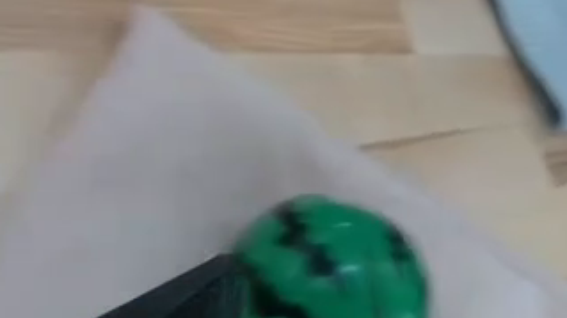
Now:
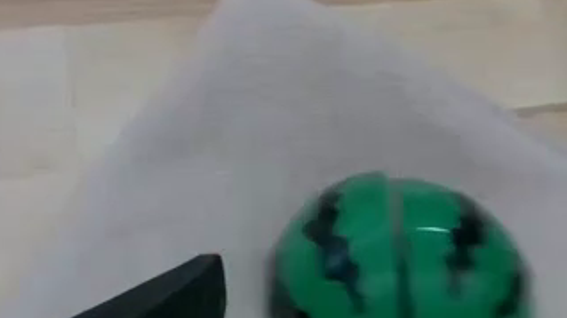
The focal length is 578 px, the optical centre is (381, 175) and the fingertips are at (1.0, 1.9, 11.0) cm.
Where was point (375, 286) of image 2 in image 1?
[354, 280]
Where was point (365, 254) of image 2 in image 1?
[342, 257]
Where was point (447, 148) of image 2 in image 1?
[318, 177]
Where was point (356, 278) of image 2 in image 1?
[338, 274]
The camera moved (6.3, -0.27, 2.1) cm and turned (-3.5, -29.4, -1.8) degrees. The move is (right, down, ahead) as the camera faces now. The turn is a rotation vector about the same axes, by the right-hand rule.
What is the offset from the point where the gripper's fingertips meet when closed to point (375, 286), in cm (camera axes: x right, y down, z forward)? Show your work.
In image 1: (354, 280)
Lens distortion: small
Without the rotation = (354, 280) rotated by (3.5, 29.4, 1.8) degrees = (667, 257)
Parallax in x = 667 - 375 = 292 px
Pixels from centre = 667 - 381 = 286 px
Depth = (focal length * move right - pixels from centre * move ahead) / parallax = (578 * 6.3 - 286 * 2.1) / 292 = (3641.4 - 600.6) / 292 = 3040.8 / 292 = 10.4 cm
Right of the camera = (x - centre x) * depth / focal length = (375 - 381) * 10.4 / 578 = -0.1 cm
Down from the camera = (y - centre y) * depth / focal length = (286 - 175) * 10.4 / 578 = 2.0 cm
Offset = (right, down, depth) - fingertips = (-0.1, 2.0, 10.4) - (1.0, 1.9, 11.0) = (-1.1, 0.1, -0.6) cm
Would the fingertips close on that exact spot? yes
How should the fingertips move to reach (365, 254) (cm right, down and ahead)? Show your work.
In image 1: (342, 257)
Lens distortion: small
Without the rotation = (342, 257) rotated by (3.5, 29.4, 1.8) degrees = (654, 231)
Parallax in x = 654 - 365 = 289 px
Pixels from centre = 654 - 381 = 273 px
Depth = (focal length * move right - pixels from centre * move ahead) / parallax = (578 * 6.3 - 273 * 2.1) / 289 = (3641.4 - 573.3) / 289 = 3068.1 / 289 = 10.6 cm
Right of the camera = (x - centre x) * depth / focal length = (365 - 381) * 10.6 / 578 = -0.3 cm
Down from the camera = (y - centre y) * depth / focal length = (254 - 175) * 10.6 / 578 = 1.4 cm
Offset = (right, down, depth) - fingertips = (-0.3, 1.4, 10.6) - (1.0, 1.9, 11.0) = (-1.3, -0.5, -0.4) cm
Would the fingertips close on that exact spot? yes
